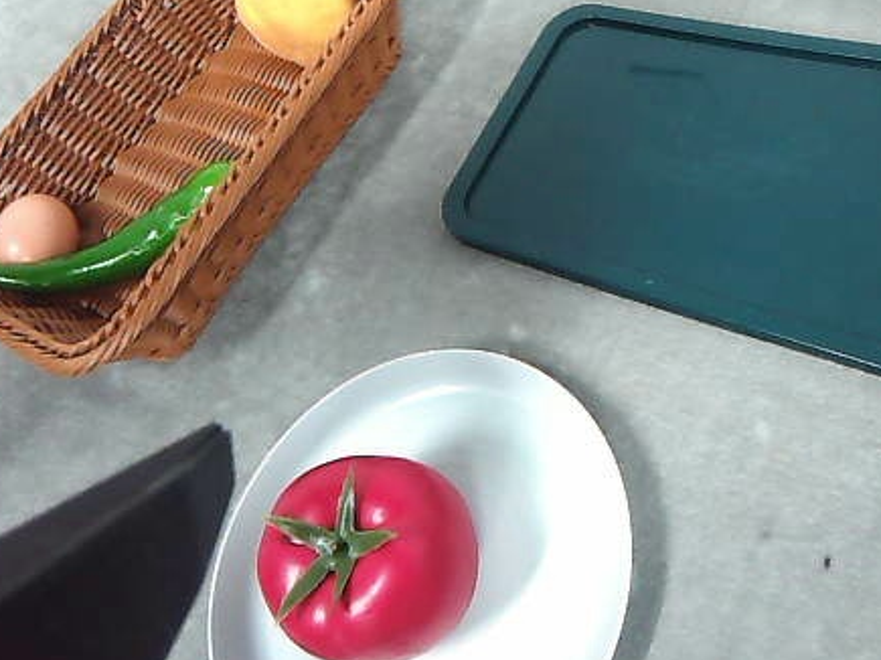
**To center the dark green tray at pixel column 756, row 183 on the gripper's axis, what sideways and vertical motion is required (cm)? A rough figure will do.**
right 9 cm, then down 6 cm

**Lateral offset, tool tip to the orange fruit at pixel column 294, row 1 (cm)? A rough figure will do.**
left 15 cm

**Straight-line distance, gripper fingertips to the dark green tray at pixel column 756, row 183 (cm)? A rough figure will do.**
32 cm

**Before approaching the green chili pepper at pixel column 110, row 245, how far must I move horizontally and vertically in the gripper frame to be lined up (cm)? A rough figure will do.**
left 25 cm, then down 11 cm

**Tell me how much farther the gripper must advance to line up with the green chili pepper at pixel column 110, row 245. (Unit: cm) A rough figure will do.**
35 cm

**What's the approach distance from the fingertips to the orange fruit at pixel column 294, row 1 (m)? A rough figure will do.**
0.42 m

